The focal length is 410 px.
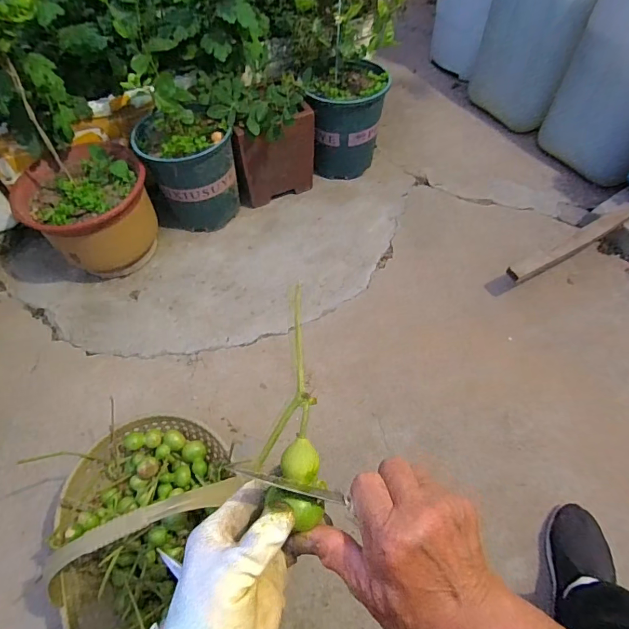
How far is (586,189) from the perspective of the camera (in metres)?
1.167

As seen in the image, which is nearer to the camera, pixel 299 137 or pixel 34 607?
pixel 34 607

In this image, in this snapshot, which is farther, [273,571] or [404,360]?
[404,360]

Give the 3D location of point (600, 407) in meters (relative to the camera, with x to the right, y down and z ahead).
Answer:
(0.576, 0.190, 0.839)

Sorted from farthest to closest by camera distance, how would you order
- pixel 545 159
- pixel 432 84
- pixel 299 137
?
pixel 432 84
pixel 545 159
pixel 299 137

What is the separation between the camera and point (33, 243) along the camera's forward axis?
1132 millimetres

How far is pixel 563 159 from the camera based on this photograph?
4.000 feet

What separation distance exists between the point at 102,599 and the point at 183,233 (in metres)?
0.860

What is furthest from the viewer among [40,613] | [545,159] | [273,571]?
[545,159]

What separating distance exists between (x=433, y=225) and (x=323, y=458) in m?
0.701

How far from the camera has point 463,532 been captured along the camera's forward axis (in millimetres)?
268

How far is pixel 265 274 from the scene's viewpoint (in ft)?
3.474

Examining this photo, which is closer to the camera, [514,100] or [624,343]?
[624,343]

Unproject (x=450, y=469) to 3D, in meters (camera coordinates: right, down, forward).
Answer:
(0.263, 0.301, 0.795)

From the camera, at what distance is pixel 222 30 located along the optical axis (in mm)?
977

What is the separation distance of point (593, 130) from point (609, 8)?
26.2cm

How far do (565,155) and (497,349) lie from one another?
0.670 metres

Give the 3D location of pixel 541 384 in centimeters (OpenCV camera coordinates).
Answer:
(47.8, 14.8, 87.4)

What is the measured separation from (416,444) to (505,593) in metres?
0.571

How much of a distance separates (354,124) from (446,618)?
112.3 cm

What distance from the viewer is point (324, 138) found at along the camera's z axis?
1.140 m

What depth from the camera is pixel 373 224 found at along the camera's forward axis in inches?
45.21

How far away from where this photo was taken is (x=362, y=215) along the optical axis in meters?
1.169
